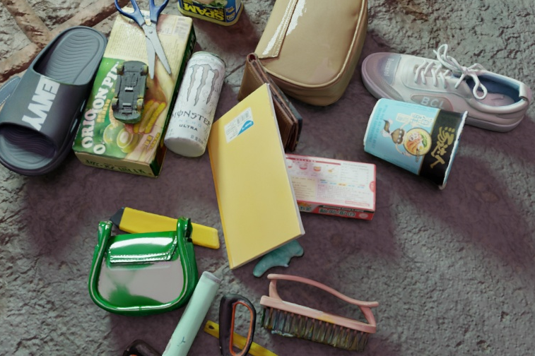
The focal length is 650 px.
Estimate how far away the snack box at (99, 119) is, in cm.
93.4
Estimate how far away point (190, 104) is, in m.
0.89
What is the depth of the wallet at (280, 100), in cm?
90.2
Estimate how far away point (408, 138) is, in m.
0.83
